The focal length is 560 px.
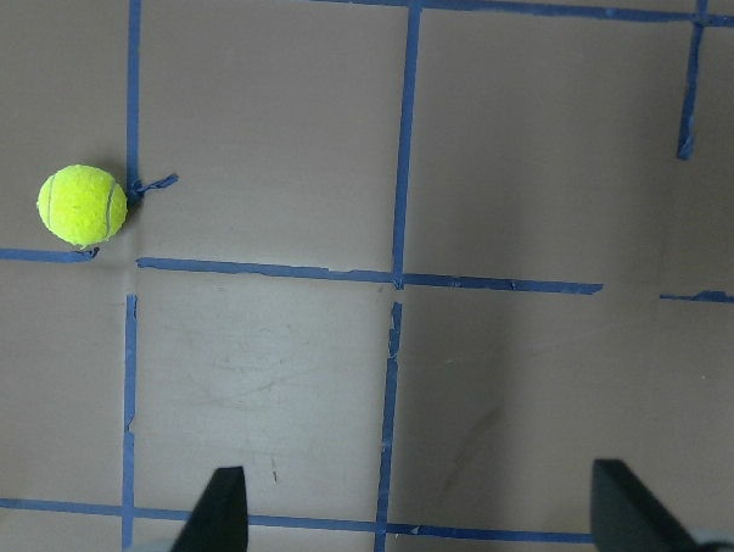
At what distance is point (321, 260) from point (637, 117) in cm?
30.3

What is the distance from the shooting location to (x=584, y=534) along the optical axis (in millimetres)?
535

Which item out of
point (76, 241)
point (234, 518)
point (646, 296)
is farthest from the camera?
point (646, 296)

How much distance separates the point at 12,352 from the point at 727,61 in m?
0.69

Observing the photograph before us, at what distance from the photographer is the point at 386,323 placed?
0.51 metres

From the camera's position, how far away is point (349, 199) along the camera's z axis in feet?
1.64

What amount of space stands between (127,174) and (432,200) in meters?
0.27

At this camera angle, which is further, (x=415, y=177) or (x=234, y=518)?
(x=415, y=177)

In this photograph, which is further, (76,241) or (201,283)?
(201,283)

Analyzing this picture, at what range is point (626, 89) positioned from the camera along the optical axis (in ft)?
1.59

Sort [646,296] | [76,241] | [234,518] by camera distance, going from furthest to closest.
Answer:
1. [646,296]
2. [76,241]
3. [234,518]

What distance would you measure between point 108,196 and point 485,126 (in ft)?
1.06

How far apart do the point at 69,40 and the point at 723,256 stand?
0.61 m

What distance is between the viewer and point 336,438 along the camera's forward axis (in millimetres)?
527

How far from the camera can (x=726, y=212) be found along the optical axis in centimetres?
49.6

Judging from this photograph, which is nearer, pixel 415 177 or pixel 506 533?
pixel 415 177

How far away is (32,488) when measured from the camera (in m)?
0.54

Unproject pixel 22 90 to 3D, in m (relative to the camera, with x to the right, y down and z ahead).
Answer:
(-0.301, -0.162, 0.492)

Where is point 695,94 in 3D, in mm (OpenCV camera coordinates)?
(286, -158, 484)

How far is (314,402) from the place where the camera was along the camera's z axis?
1.717 ft

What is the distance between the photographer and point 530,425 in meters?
0.52

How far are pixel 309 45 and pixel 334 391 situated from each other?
0.31 meters

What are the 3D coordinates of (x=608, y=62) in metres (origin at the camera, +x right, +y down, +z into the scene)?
(0.208, -0.184, 0.482)
